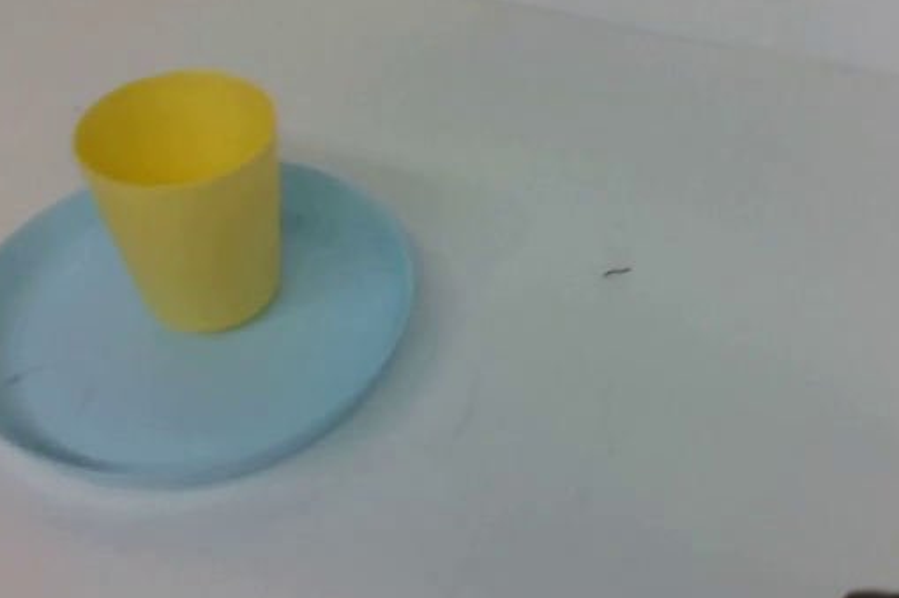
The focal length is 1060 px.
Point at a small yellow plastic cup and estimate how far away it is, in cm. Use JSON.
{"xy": [173, 149], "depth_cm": 43.9}
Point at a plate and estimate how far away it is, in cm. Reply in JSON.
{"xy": [64, 364], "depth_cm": 44.7}
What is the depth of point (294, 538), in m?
0.39
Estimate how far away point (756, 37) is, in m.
0.59
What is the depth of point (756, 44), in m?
0.60
